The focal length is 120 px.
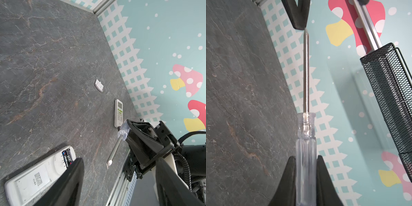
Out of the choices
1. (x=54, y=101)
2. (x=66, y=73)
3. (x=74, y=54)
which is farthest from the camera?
(x=74, y=54)

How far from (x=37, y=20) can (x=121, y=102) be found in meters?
0.453

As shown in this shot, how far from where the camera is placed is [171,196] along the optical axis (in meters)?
0.066

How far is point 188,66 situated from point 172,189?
0.695 meters

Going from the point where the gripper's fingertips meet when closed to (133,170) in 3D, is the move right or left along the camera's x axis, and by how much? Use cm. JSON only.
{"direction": "right", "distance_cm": 14.2}

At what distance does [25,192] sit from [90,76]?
38.6cm

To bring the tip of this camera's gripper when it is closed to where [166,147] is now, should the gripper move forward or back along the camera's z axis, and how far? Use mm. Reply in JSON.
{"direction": "forward", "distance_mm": 105}

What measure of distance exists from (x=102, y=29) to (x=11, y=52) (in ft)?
1.762

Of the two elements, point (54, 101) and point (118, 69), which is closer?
point (54, 101)

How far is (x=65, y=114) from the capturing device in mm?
380

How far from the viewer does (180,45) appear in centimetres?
55.0

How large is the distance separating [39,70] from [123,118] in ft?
1.428

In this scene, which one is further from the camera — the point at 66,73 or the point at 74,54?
the point at 74,54

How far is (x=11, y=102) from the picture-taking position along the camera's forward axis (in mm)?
290

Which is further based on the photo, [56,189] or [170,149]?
[170,149]

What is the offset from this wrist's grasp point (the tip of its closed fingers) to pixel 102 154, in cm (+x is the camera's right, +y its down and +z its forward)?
(-1.1, 13.7, 35.8)

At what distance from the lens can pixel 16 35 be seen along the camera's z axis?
0.331 meters

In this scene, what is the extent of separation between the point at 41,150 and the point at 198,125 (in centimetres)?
80.6

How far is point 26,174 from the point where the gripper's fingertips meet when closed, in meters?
0.255

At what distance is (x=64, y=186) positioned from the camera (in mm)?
73

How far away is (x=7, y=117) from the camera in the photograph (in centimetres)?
27.9

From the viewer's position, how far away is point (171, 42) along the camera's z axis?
1.863ft

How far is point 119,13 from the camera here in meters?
0.659

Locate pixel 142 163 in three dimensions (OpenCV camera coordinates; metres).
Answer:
(0.078, 0.110, 0.218)

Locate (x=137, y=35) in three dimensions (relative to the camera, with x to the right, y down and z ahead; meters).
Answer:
(0.205, -0.372, 0.647)

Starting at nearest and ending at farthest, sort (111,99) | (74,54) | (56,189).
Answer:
(56,189) < (74,54) < (111,99)

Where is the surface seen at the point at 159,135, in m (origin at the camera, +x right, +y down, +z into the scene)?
(0.121, 0.064, 0.231)
